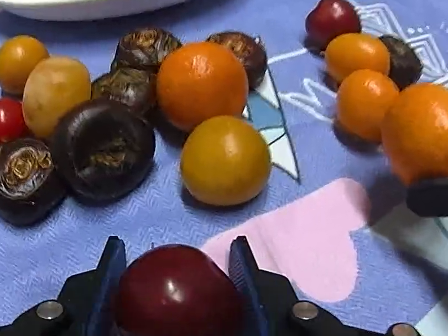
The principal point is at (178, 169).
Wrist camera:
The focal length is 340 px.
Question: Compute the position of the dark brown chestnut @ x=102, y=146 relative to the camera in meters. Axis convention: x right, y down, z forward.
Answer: (-0.030, -0.006, 0.136)

